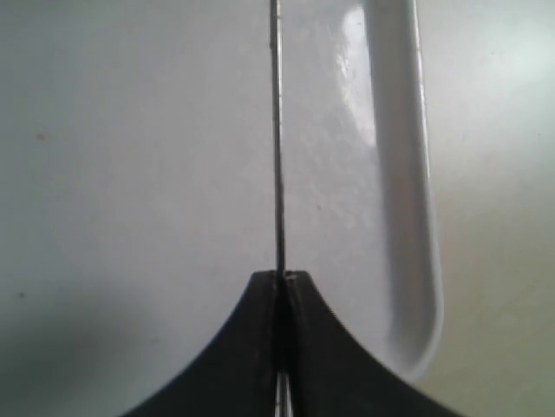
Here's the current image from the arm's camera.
Question: Depth of the surface at (448, 118) from the viewer? Give it in m. Just the number.
Answer: 0.199

Question: camera to the surface at (240, 313) distance pls
Give it in m. Just the number.
Answer: 0.092

Question: Between the surface at (356, 286) and the surface at (240, 313), how far is it? Give it in m. Just the number.
Answer: 0.095

Question: From where this photo was taken, how far away is the surface at (413, 113)? Give it in m. Just the number.
Answer: 0.185

Question: For the log: distance between the surface at (413, 113) and the surface at (173, 268)? Give it in m. Just the number.
Answer: 0.119

